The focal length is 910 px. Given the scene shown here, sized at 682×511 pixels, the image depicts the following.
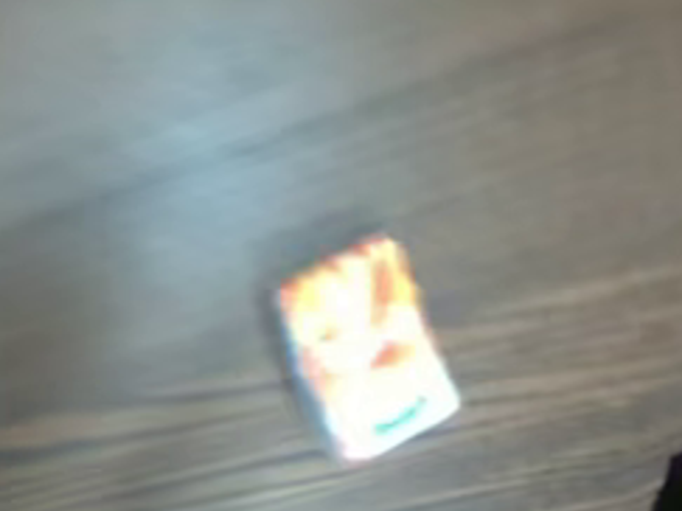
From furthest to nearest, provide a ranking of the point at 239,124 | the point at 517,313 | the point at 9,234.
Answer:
1. the point at 517,313
2. the point at 239,124
3. the point at 9,234

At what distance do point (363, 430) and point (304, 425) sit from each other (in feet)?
0.107

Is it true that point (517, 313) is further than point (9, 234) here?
Yes

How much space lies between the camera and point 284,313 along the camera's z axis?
1.183 feet

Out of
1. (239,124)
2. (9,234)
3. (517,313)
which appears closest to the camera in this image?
(9,234)

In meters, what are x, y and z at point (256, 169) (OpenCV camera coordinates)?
(-0.036, -0.037, 0.384)

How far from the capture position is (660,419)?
426 millimetres

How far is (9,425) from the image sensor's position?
0.356m

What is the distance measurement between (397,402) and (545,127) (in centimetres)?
14.5

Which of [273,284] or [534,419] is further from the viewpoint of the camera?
[534,419]

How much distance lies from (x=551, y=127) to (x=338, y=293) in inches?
5.22

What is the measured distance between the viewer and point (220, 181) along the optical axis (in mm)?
379

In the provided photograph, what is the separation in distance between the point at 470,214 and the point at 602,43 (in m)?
0.105

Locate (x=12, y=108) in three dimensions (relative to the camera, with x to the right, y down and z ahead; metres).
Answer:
(-0.133, -0.060, 0.359)

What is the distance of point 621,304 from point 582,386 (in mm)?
41

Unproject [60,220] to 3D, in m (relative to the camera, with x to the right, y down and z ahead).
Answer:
(-0.113, -0.014, 0.363)

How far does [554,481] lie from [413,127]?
0.542 ft

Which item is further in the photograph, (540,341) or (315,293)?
(540,341)

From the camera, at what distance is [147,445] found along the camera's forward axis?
0.370 meters

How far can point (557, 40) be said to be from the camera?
0.420 m

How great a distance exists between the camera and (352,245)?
39.3 cm

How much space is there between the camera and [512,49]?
415 mm

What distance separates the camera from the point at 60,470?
0.361 m
